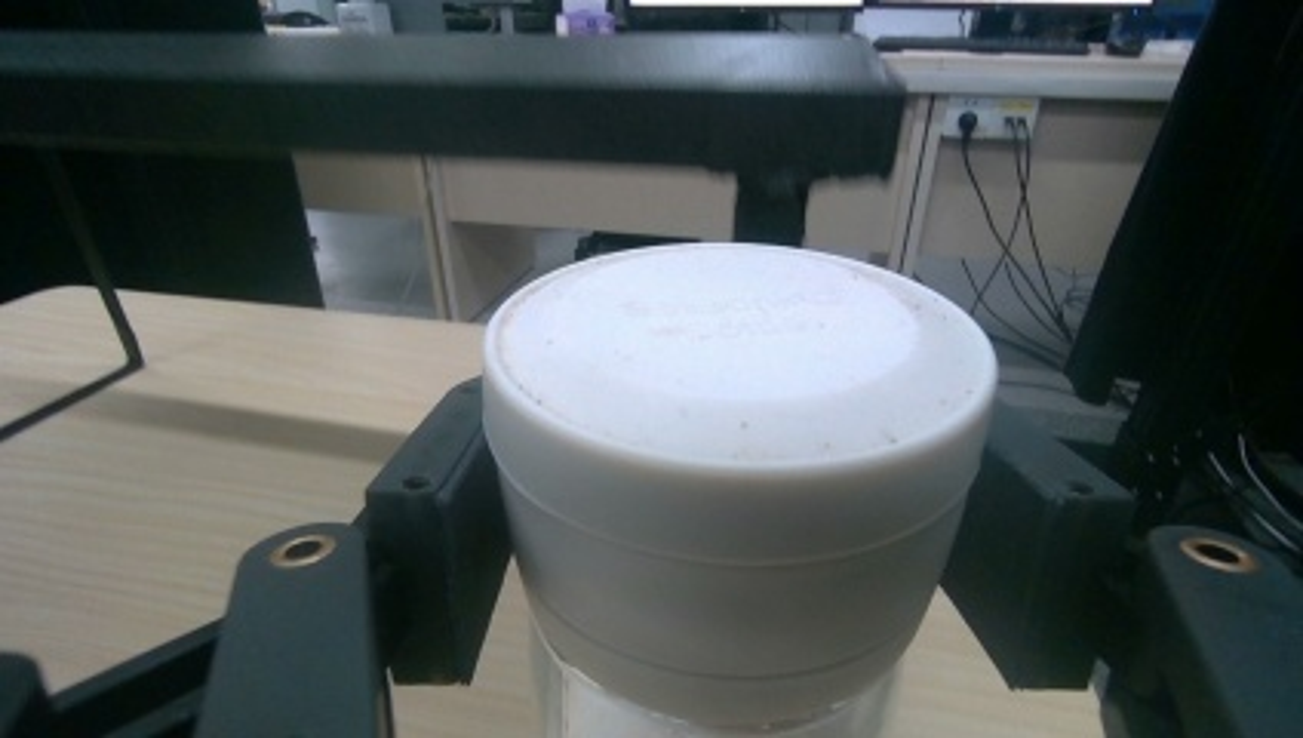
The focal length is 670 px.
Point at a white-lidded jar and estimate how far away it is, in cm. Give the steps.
Position in the image: (739, 392)
Endpoints: (505, 488), (966, 488)
Size in pixels = 966 − 505 = 461 px
True size ≈ 4.6 cm
Depth = focal length × true size / size in pixels = 670 × 4.6 / 461 = 6.7 cm
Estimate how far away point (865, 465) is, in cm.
5.7
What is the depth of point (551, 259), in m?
2.33
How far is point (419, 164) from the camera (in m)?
1.71
